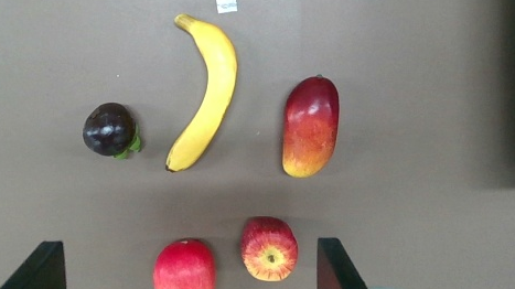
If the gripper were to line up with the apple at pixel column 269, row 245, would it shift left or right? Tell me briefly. right
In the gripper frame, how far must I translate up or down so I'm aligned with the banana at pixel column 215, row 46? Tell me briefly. Nudge it 8.0cm up.
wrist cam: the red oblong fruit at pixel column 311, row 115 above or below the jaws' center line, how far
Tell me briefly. Should be 0.4cm up.
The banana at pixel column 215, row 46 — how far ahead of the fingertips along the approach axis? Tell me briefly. 34.0cm along the approach axis.
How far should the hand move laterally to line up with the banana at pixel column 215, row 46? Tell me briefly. It comes to 0.4cm right.
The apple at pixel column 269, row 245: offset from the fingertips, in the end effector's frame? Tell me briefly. Shift 6.5cm right, 14.4cm down and 30.8cm forward.
